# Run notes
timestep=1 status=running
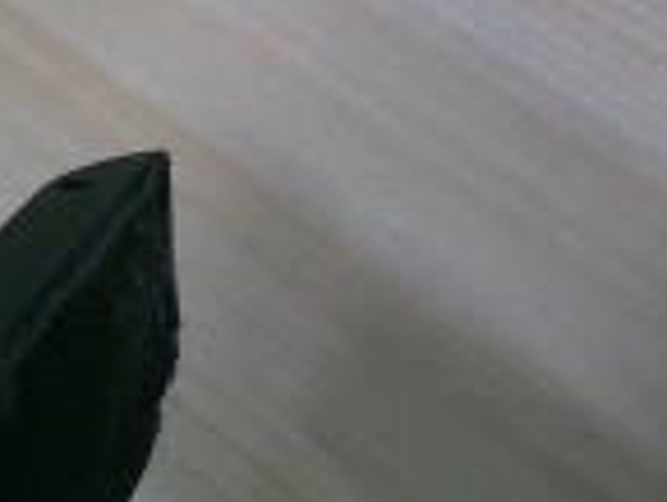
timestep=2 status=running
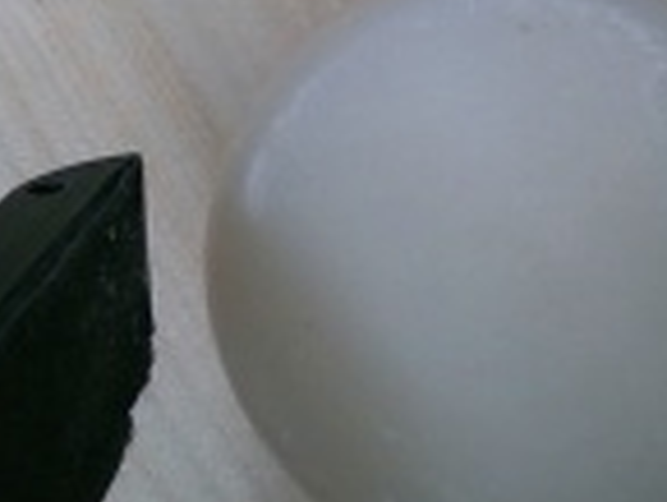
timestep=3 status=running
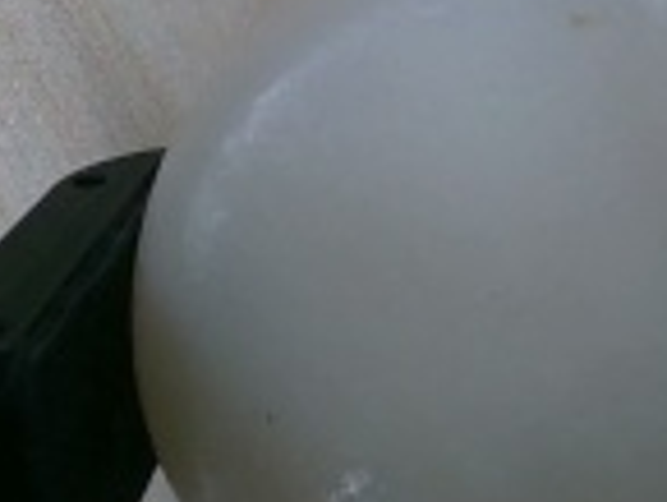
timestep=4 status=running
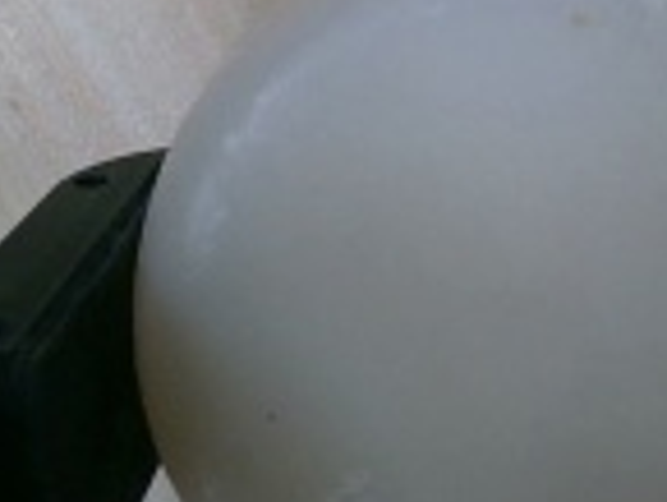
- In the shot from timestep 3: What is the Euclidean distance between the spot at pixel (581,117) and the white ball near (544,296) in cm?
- ~1.3 centimetres
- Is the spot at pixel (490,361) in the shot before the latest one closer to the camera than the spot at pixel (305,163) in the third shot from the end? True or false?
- true
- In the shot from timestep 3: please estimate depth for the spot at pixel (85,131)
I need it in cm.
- ~11.0 centimetres
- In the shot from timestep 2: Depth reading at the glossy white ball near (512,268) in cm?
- ~9.9 centimetres
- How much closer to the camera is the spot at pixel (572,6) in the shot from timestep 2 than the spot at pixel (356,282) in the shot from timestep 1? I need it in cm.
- 2.6 centimetres
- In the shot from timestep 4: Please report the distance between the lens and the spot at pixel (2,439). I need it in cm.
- ~7.1 centimetres
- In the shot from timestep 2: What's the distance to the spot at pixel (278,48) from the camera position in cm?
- ~13.6 centimetres
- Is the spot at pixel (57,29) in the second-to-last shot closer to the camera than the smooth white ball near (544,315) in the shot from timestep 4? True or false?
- false
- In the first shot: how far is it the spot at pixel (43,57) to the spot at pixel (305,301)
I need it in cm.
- ~4.9 centimetres
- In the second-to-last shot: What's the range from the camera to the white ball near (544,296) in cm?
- ~6.9 centimetres
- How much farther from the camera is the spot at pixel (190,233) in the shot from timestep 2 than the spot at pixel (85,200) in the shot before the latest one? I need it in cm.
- 5.4 centimetres
